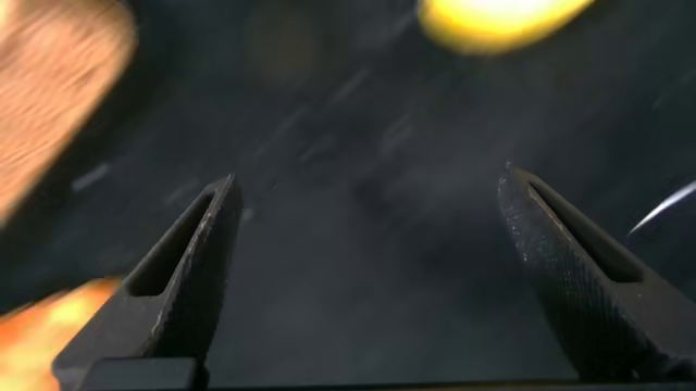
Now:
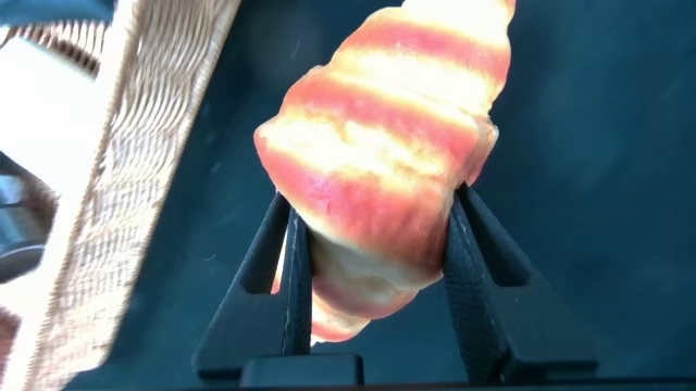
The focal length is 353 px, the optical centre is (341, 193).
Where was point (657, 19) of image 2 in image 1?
[336, 304]
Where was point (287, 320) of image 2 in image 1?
on the gripper
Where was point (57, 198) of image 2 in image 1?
out of view
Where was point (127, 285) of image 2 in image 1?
out of view
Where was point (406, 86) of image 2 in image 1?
out of view
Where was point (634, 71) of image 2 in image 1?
[319, 334]
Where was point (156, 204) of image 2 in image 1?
out of view
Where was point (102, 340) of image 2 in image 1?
out of view
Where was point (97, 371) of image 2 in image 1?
out of view
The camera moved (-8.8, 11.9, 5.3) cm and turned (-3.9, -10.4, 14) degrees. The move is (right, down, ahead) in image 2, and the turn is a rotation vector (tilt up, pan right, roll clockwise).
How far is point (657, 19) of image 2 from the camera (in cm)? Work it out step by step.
Match in image 1: (336, 304)
Lens distortion: small
Without the rotation = (336, 304) rotated by (3.9, 10.4, -14) degrees = (424, 270)
Disparity in y = 270 - 19 = 251 px
Pixels from centre = 270 - 193 = 77 px
Depth = (focal length * move down - pixels from centre * move ahead) / disparity = (353 * 11.9 - 77 * 5.3) / 251 = (4200.7 - 408.1) / 251 = 3792.6 / 251 = 15.1 cm
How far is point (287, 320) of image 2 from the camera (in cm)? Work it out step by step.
Match in image 1: it moves with the camera, so can't triangulate
Depth by eye ~ 7.2 cm
